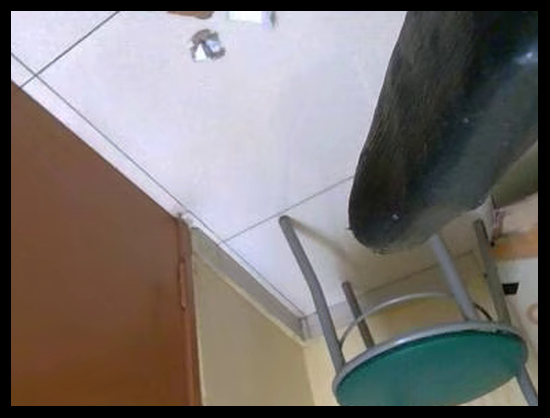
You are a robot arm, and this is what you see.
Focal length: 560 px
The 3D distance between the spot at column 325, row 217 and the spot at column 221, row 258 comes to 25.0 cm.
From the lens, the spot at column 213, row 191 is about 113.3 cm away.
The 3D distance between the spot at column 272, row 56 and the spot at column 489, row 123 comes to 91.3 cm.
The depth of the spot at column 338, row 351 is 100.9 cm.
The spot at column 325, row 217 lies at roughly 125.4 cm from the camera.
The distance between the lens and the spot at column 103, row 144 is 99.9 cm.
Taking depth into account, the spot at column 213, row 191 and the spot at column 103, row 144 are 24.4 cm apart.
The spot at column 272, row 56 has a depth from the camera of 94.5 cm.
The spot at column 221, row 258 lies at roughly 125.2 cm from the camera.
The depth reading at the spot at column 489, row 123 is 6.5 cm.
